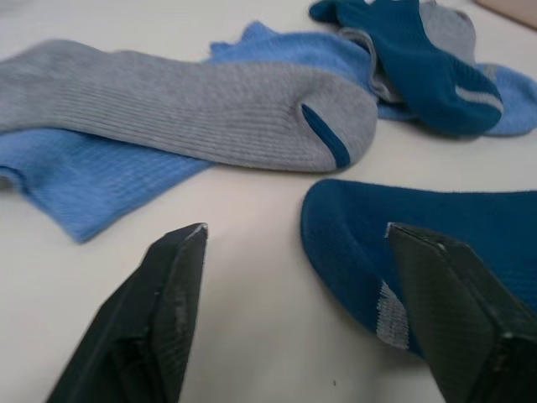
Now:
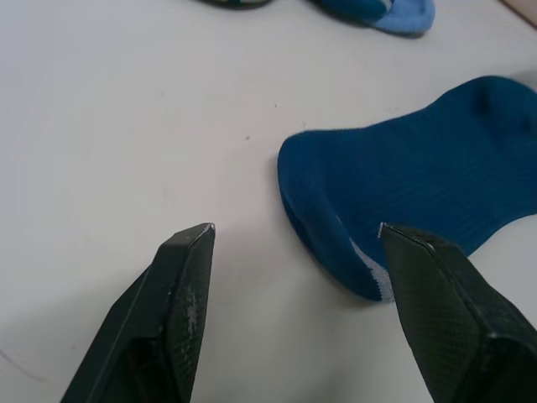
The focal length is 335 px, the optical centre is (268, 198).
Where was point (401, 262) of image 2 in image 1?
on the gripper
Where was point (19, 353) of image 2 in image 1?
out of view
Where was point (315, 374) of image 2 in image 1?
out of view
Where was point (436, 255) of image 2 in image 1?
on the gripper
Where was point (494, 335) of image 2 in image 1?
on the gripper
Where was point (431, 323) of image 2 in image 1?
on the gripper
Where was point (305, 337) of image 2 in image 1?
out of view
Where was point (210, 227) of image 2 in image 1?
on the gripper
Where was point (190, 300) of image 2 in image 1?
on the gripper
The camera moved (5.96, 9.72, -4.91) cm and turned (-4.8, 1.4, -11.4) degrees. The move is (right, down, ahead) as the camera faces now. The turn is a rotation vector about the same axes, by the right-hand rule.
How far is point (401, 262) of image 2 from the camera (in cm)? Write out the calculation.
In image 1: it moves with the camera, so can't triangulate
Depth: about 8.4 cm
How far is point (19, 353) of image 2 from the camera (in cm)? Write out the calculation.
In image 1: out of view, so can't triangulate
Depth: about 8.6 cm
